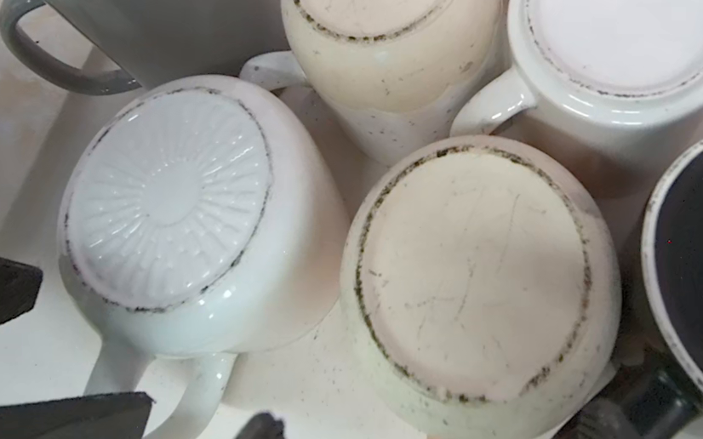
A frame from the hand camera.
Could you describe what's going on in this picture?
Several mugs are sitting upside down close together on a pale surface, most of them white or cream, with a grey one at the top left. Their bases show dark, worn rims, and one has a pattern of raised rays. Dark parts, probably of a gripper, poke in at the left and bottom edges.
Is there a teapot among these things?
No, there is no teapot in view.
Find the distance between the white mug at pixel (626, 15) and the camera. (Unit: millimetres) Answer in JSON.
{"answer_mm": 181}
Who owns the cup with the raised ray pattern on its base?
Can't tell from the photo.
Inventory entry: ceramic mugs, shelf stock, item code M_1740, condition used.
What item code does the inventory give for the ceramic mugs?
The inventory gives the item code M_1740.
